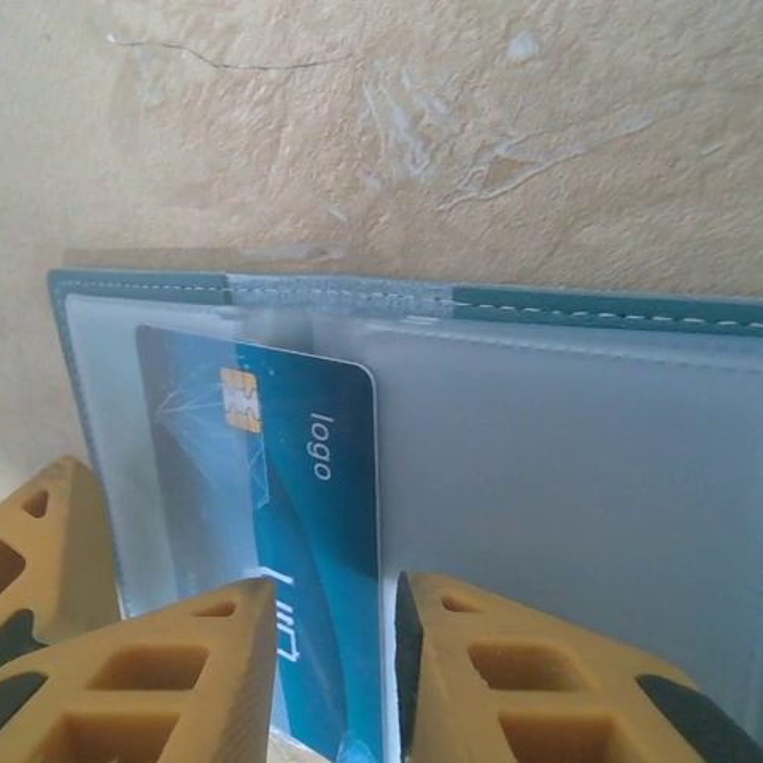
Q: how far is the hand from the blue VIP card at [264, 429] at the finger tips
Tell me briefly.
A: The blue VIP card at [264, 429] is 3.5cm away.
Q: Is the card holder at [642, 485] leftward or rightward of the gripper? Tell me briefly.
A: It's right for the card holder at [642, 485].
Q: Which one, up or down in the camera frame, makes the tool point straight at the card holder at [642, 485]? Tell me briefly.
A: Move up in the image.
Q: Estimate how far from the lens the card holder at [642, 485] is. Tell me briefly.
A: Estimated at 8.0cm.
